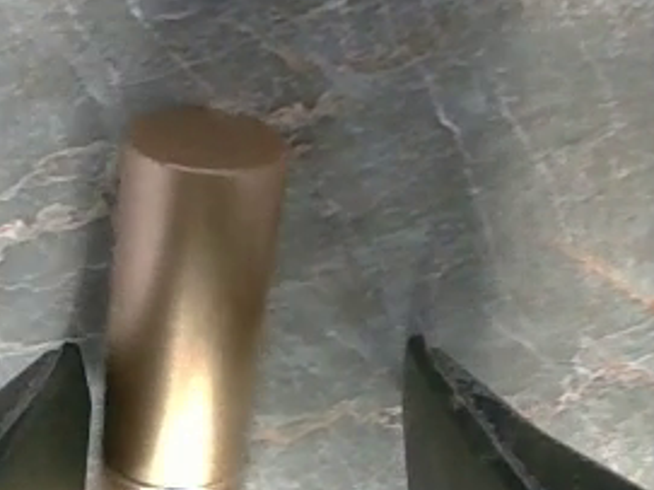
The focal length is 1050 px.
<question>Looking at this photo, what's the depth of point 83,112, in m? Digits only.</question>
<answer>0.137</answer>
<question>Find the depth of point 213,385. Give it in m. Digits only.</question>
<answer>0.137</answer>
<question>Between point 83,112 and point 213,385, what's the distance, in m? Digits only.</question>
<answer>0.040</answer>
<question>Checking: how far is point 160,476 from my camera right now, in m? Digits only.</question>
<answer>0.143</answer>
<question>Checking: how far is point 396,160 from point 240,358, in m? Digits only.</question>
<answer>0.033</answer>
